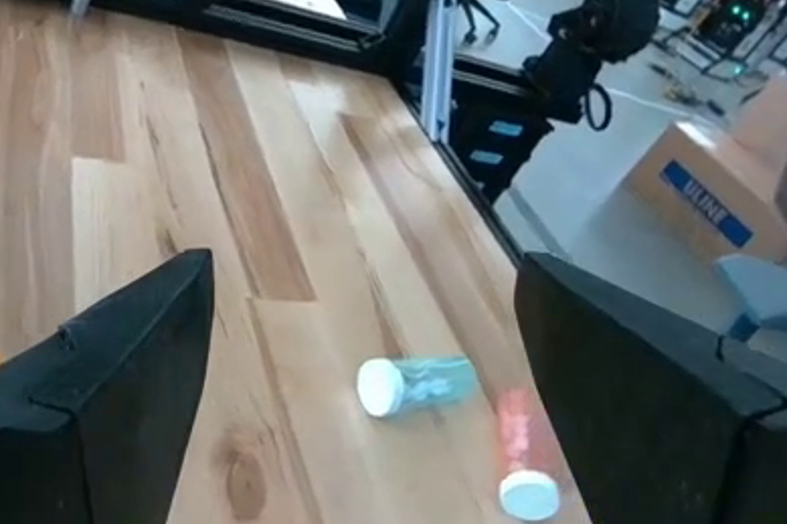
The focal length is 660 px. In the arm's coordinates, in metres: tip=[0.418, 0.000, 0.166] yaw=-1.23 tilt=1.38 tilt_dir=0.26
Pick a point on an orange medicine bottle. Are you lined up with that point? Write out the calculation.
Orange medicine bottle: at (527, 488)
Spot straight below the gripper: below the image
Error right in the image ≈ 0.161 m
Error up in the image ≈ 0.097 m
Image right, in the arm's axes = (cos(yaw), sin(yaw)) = (cos(-1.23), sin(-1.23)) = (0.334, -0.942)
Image up, in the arm's axes = (-sin(yaw), cos(yaw)) = (0.942, 0.334)
Move = error right × image right + error up × image up = 0.161 × (0.334, -0.942) + 0.097 × (0.942, 0.334) = (0.145, -0.119) m
New position = tip + move = (0.418, 0.000) + (0.145, -0.119) = (0.563, -0.119) m
Distance to move = √(0.145² + (-0.119)²) = 0.188 m
Lined up (within 0.02 m)? 0.188 ≥ 0.02, so no
